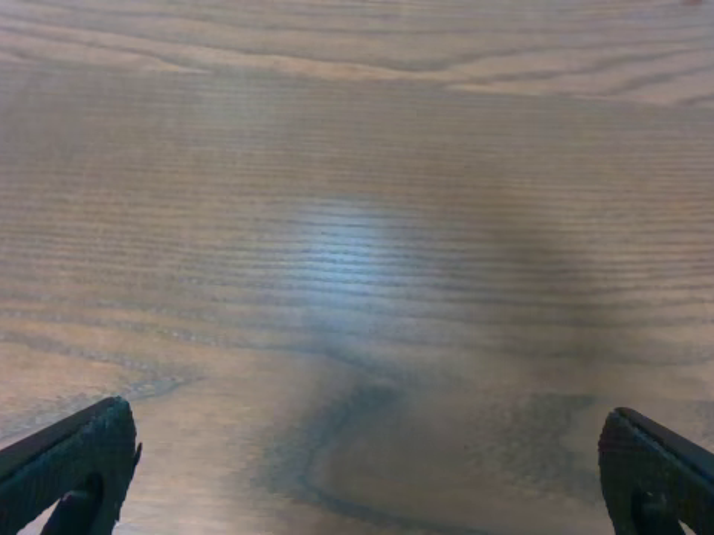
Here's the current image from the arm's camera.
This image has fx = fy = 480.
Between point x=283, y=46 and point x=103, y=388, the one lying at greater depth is point x=283, y=46.
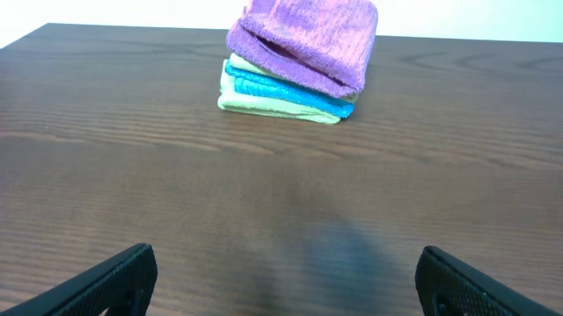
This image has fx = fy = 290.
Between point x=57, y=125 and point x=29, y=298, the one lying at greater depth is point x=57, y=125.
